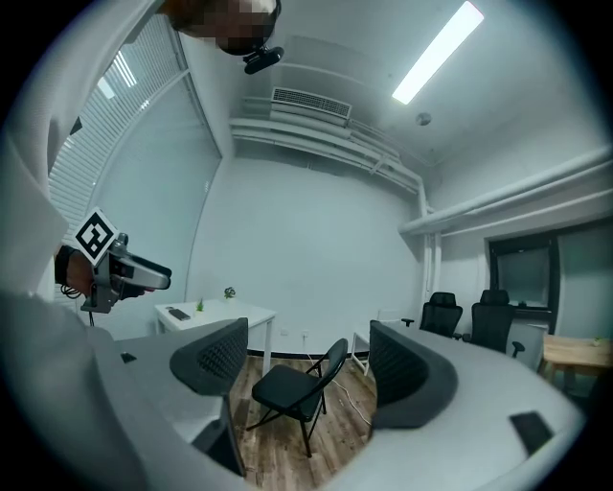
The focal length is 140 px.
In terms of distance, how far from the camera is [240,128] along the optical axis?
4.752ft

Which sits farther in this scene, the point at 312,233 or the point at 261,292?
the point at 312,233

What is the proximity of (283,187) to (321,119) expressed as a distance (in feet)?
3.369

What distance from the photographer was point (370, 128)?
1589mm

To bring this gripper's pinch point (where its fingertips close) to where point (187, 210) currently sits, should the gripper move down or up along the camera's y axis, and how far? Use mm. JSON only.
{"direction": "up", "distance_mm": 466}

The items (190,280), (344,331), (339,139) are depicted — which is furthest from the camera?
(344,331)

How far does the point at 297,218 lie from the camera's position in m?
1.902

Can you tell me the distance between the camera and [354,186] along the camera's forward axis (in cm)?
215.4

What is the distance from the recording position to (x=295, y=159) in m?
2.010

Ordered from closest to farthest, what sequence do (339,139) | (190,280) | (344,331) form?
(190,280) < (339,139) < (344,331)

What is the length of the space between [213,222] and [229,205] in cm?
31.5

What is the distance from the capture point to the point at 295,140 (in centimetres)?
160.9

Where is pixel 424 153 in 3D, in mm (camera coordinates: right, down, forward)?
(2134, -1771, 1836)

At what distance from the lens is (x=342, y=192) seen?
2.091 metres

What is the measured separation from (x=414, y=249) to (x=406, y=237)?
28.9 centimetres

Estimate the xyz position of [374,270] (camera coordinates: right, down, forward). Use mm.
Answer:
(1040, 284, 2038)

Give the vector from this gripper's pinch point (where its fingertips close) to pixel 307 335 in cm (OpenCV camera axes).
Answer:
(2.9, 104.4, 163.6)

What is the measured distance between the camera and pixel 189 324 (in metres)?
0.647

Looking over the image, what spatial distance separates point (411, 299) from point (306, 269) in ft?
6.510

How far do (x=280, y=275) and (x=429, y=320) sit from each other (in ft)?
6.829

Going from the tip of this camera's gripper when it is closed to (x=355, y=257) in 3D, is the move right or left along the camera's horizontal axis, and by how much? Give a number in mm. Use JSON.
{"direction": "right", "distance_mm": 720}

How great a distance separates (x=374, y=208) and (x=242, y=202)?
2011mm

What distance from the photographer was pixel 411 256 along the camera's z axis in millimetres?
2236

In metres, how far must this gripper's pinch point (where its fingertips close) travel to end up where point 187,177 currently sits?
1.623

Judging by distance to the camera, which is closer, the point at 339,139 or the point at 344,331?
the point at 339,139

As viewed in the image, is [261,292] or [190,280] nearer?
[190,280]

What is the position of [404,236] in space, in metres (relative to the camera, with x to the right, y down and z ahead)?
(1.751, -0.282, 2.250)
